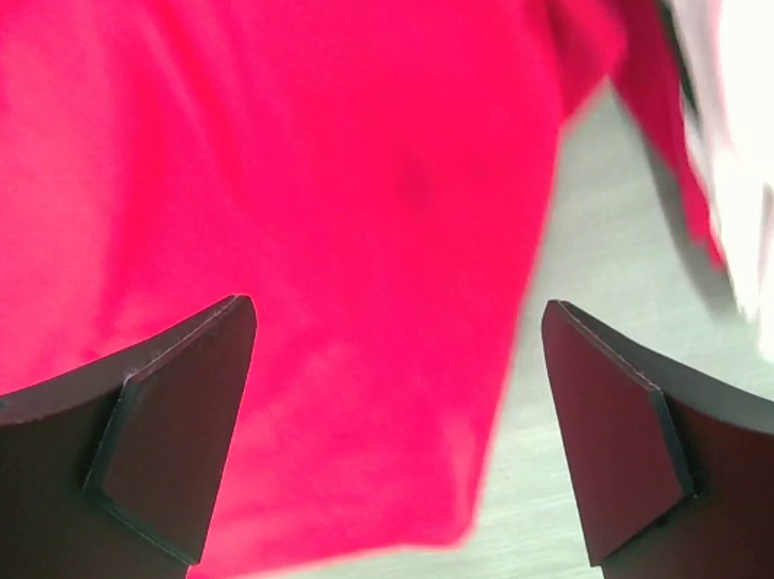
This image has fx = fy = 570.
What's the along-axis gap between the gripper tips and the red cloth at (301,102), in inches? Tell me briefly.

4 in ahead.

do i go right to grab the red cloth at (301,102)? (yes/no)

no

